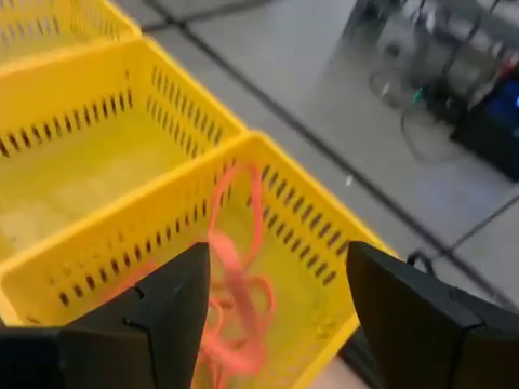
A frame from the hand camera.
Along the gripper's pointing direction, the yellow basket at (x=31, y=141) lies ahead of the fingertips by 13.3 centimeters.
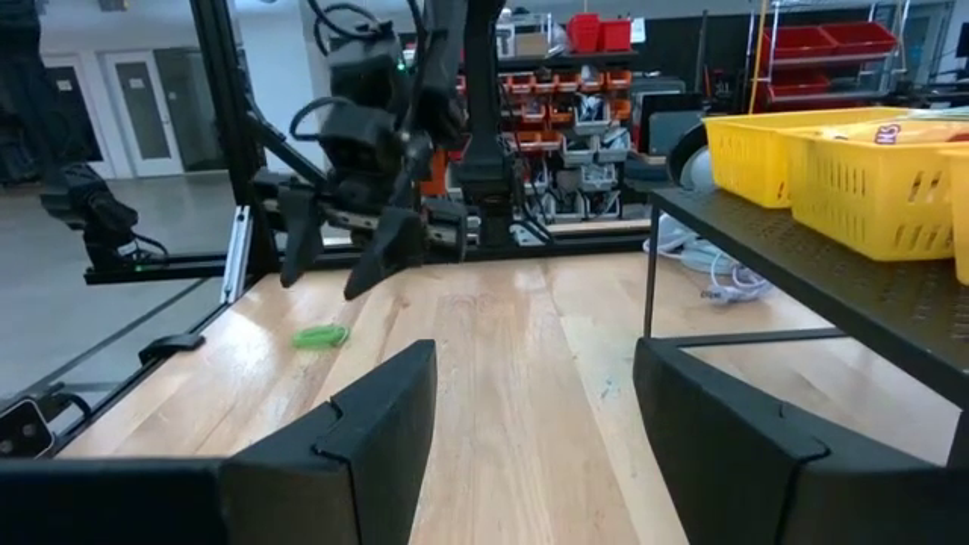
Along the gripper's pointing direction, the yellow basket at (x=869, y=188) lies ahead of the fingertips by 13.3 centimeters.
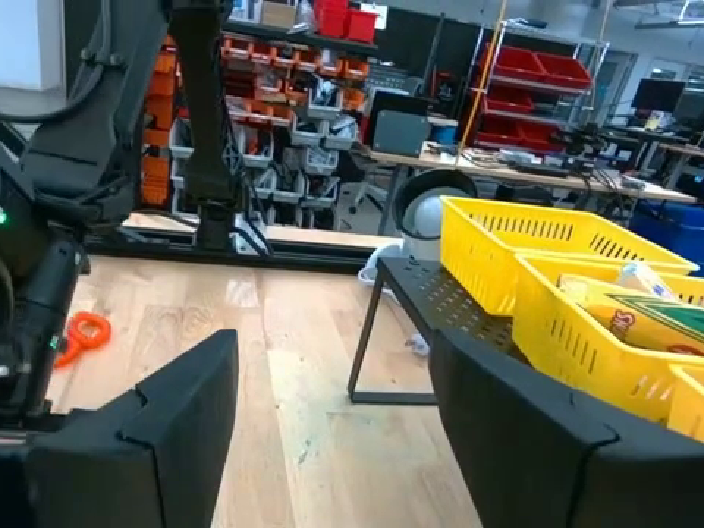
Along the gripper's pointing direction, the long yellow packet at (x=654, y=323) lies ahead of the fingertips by 9.8 centimeters.
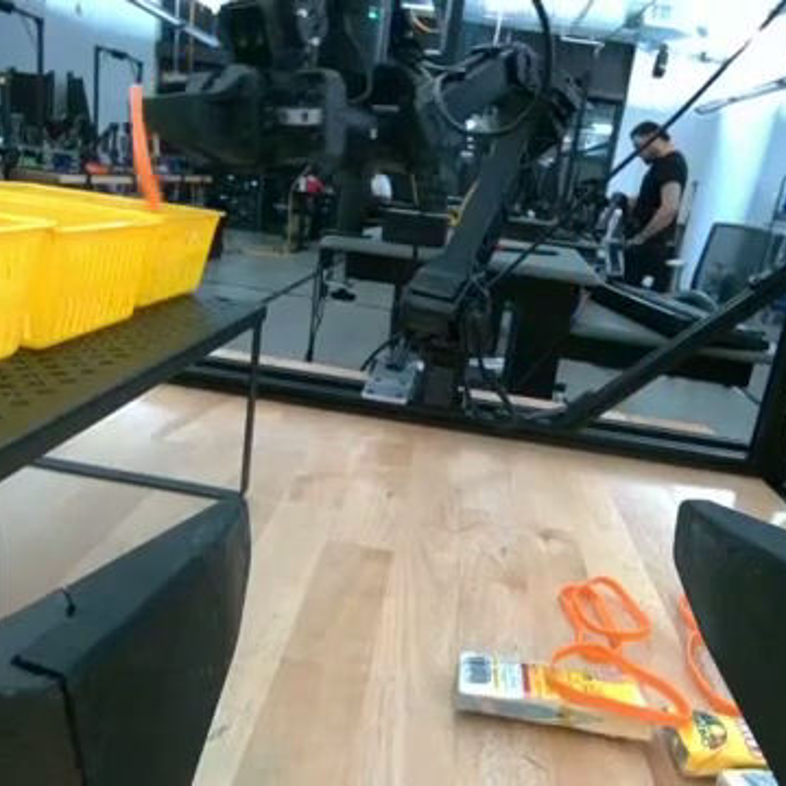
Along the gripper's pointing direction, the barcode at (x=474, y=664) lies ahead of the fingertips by 19.8 centimeters.
